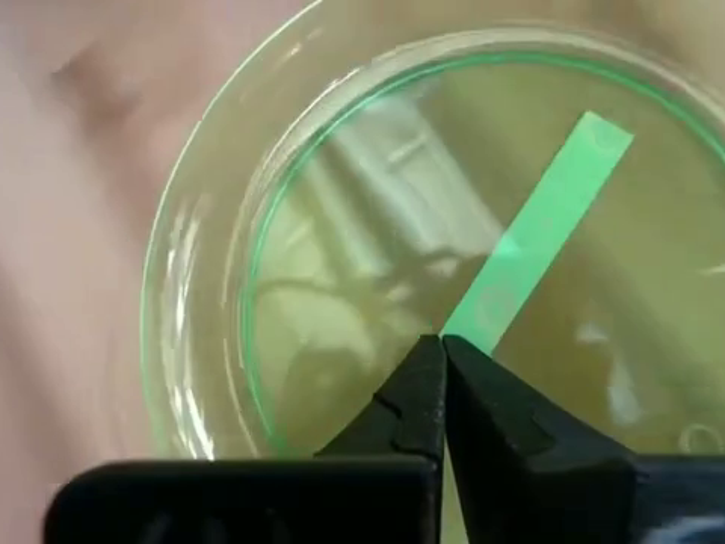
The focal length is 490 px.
* **camera depth of the spot at 413,94:** 119mm
* **depth of the spot at 635,413:** 106mm
* **Euclidean the spot at 635,413–the spot at 470,244:** 54mm
* **the spot at 82,478 / the spot at 292,321 distance:** 88mm
* **farther one between the spot at 527,278 and the spot at 82,478:** The spot at 527,278
